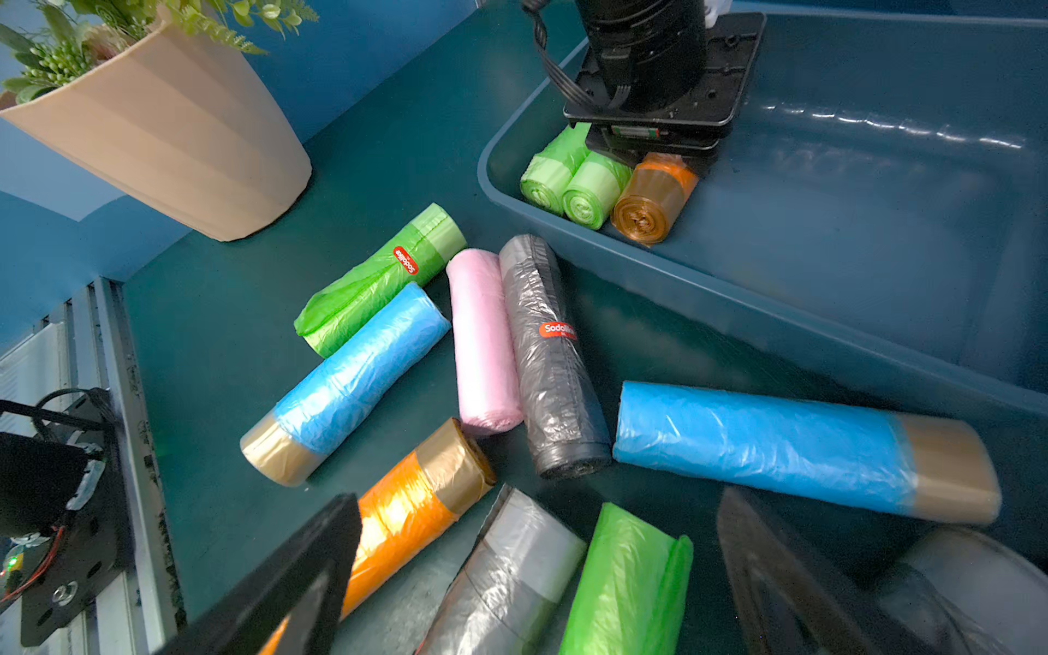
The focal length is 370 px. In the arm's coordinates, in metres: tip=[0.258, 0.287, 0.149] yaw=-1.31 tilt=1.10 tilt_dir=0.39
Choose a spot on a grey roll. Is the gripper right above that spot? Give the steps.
Grey roll: pixel (569, 440)
Spot straight below the gripper: (584, 558)
Error right in the picture ~ -0.002 m
Error up in the picture ~ 0.049 m
Picture right, in the arm's axes = (cos(yaw), sin(yaw)) = (cos(-1.31), sin(-1.31)) = (0.258, -0.966)
Picture up, in the arm's axes = (-sin(yaw), cos(yaw)) = (0.966, 0.258)
Move = error right * picture right + error up * picture up = -0.002 * (0.258, -0.966) + 0.049 * (0.966, 0.258) = (0.047, 0.015) m
New position = tip + move = (0.258, 0.287) + (0.047, 0.015) = (0.305, 0.302) m
Distance to move = sqrt(0.047**2 + 0.015**2) = 0.049 m
Lined up (within 0.02 m)? 0.049 >= 0.02, so no
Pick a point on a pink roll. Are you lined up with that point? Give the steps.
Pink roll: pixel (486, 364)
Spot straight below the gripper: (584, 558)
Error right in the picture ~ -0.056 m
Error up in the picture ~ 0.102 m
Picture right, in the arm's axes = (cos(yaw), sin(yaw)) = (cos(-1.31), sin(-1.31)) = (0.258, -0.966)
Picture up, in the arm's axes = (-sin(yaw), cos(yaw)) = (0.966, 0.258)
Move = error right * picture right + error up * picture up = -0.056 * (0.258, -0.966) + 0.102 * (0.966, 0.258) = (0.084, 0.080) m
New position = tip + move = (0.258, 0.287) + (0.084, 0.080) = (0.342, 0.367) m
Distance to move = sqrt(0.084**2 + 0.080**2) = 0.116 m
Lined up (within 0.02 m)? 0.116 >= 0.02, so no
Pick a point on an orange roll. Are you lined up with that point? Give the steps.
Orange roll: pixel (442, 478)
Spot straight below the gripper: (584, 558)
Error right in the picture ~ -0.076 m
Error up in the picture ~ 0.035 m
Picture right, in the arm's axes = (cos(yaw), sin(yaw)) = (cos(-1.31), sin(-1.31)) = (0.258, -0.966)
Picture up, in the arm's axes = (-sin(yaw), cos(yaw)) = (0.966, 0.258)
Move = error right * picture right + error up * picture up = -0.076 * (0.258, -0.966) + 0.035 * (0.966, 0.258) = (0.014, 0.082) m
New position = tip + move = (0.258, 0.287) + (0.014, 0.082) = (0.272, 0.369) m
Distance to move = sqrt(0.014**2 + 0.082**2) = 0.083 m
Lined up (within 0.02 m)? 0.083 >= 0.02, so no
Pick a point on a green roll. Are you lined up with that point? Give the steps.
Green roll: pixel (423, 246)
Spot straight below the gripper: (584, 558)
Error right in the picture ~ -0.118 m
Error up in the picture ~ 0.210 m
Picture right, in the arm's axes = (cos(yaw), sin(yaw)) = (cos(-1.31), sin(-1.31)) = (0.258, -0.966)
Picture up, in the arm's axes = (-sin(yaw), cos(yaw)) = (0.966, 0.258)
Move = error right * picture right + error up * picture up = -0.118 * (0.258, -0.966) + 0.210 * (0.966, 0.258) = (0.172, 0.168) m
New position = tip + move = (0.258, 0.287) + (0.172, 0.168) = (0.430, 0.455) m
Distance to move = sqrt(0.172**2 + 0.168**2) = 0.240 m
Lined up (within 0.02 m)? 0.240 >= 0.02, so no
